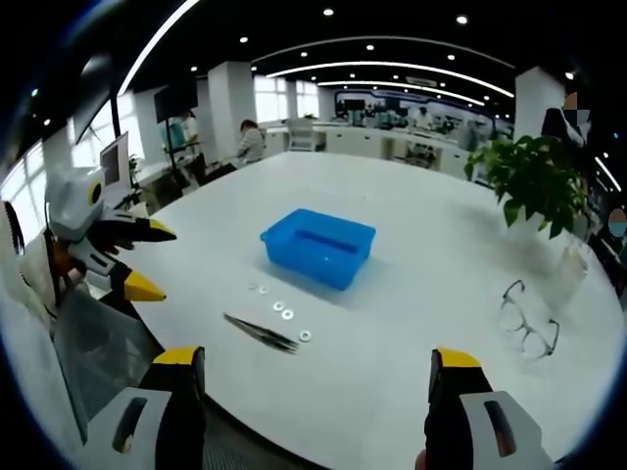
how far away is point <148, 157> from the camera in this shot
[feet]
9.5
How far into the scene is point <268, 399>, counting from the camera (feet)?
0.6
Report the depth value at point <215, 130>. [feet]
11.4
Need the closer of point <242, 88> and point <361, 132> to the camera.
point <361, 132>
What distance separates point <264, 90> from the camera (feet)?
13.9
From this vantage point, how far off is point <368, 307> (feet)?
0.9
